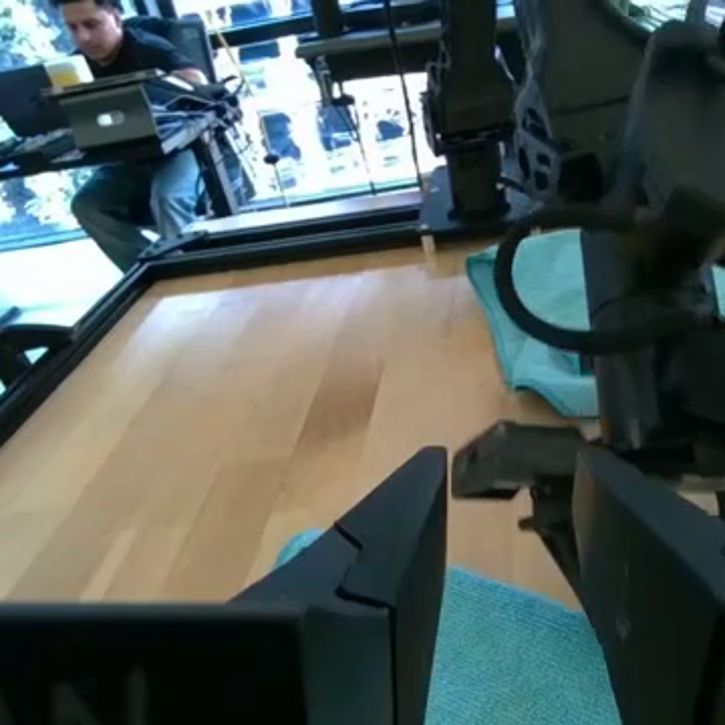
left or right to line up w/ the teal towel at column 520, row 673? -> right
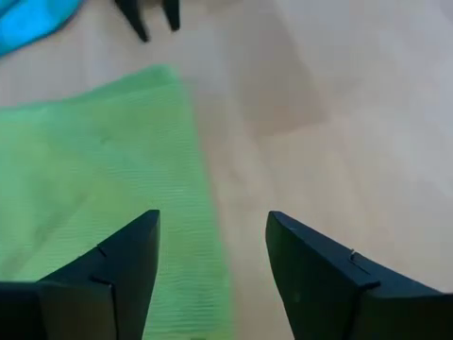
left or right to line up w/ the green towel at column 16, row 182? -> left
